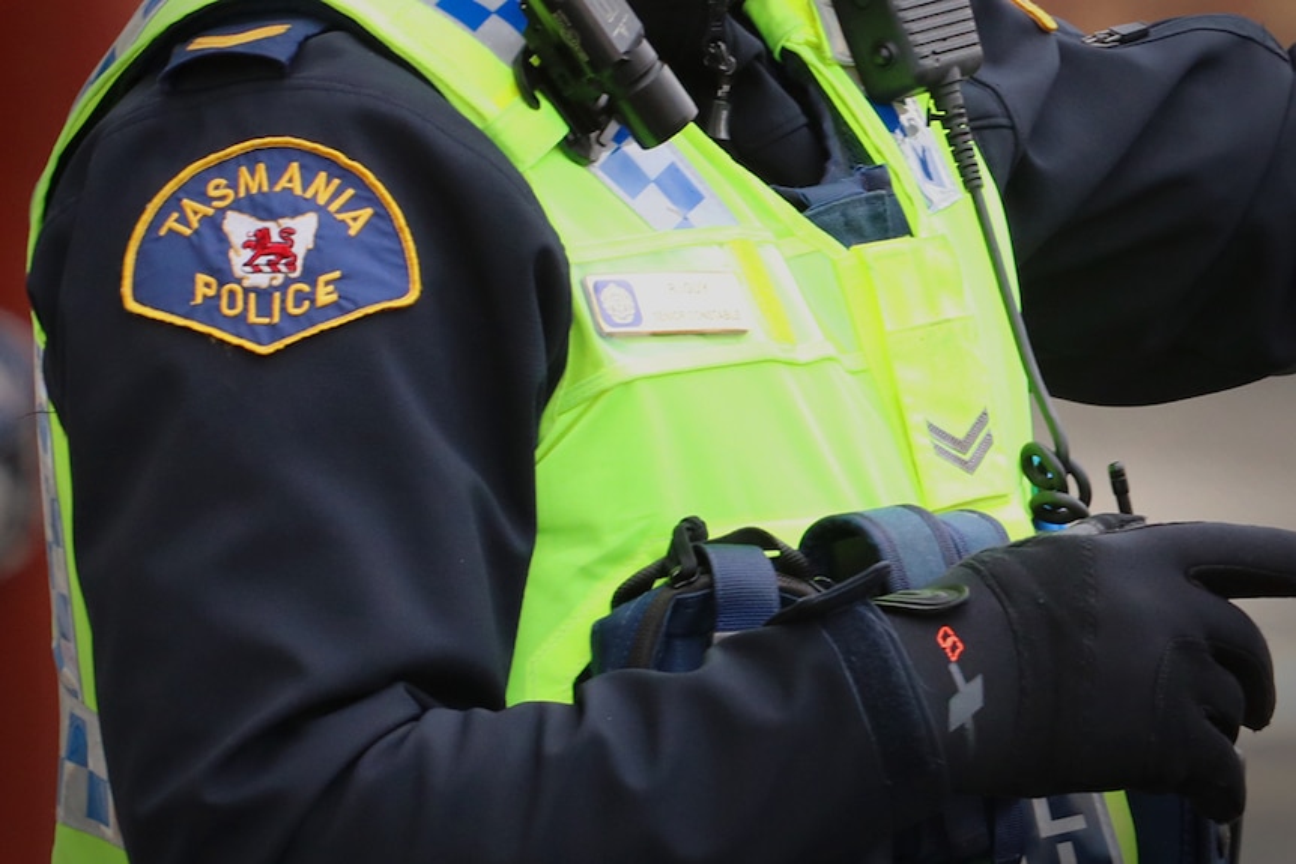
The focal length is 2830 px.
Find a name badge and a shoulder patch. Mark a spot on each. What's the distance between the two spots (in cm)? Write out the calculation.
Name badge: pixel (669, 304), depth ~ 106.3 cm
Shoulder patch: pixel (269, 247), depth ~ 98.0 cm
Difference in the image plane ~ 14.0 cm
Depth difference = 106.3 - 98.0 = 8.3 cm
Straight-line distance = sqrt(difference in the image plane**2 + depth difference**2) = sqrt(14.0**2 + 8.3**2) = 16.3 cm
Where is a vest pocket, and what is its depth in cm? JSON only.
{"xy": [937, 368], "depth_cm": 115.4}
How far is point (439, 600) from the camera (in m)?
0.971
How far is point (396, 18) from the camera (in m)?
1.053
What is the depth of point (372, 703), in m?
0.954
